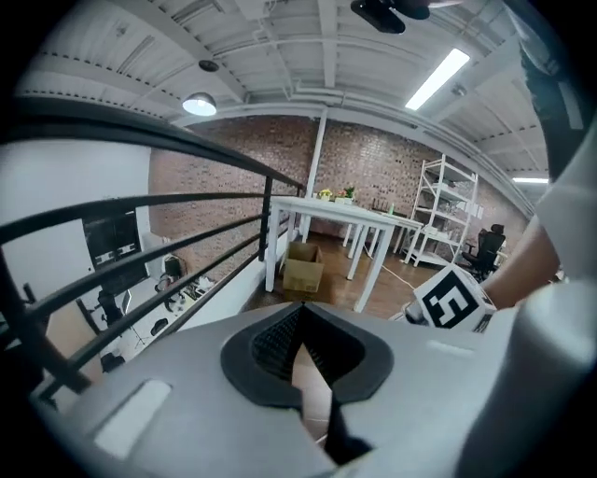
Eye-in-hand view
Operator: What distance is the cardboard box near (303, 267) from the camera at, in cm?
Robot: It's about 104.6 centimeters away.
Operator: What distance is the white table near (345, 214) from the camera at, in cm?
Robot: It's about 79.4 centimeters away.
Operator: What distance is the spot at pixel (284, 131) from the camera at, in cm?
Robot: It's about 227.6 centimeters away.
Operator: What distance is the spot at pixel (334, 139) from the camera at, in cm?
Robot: It's about 218.3 centimeters away.
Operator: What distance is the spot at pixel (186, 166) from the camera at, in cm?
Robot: It's about 273.9 centimeters away.
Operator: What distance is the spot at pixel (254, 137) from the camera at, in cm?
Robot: It's about 239.0 centimeters away.
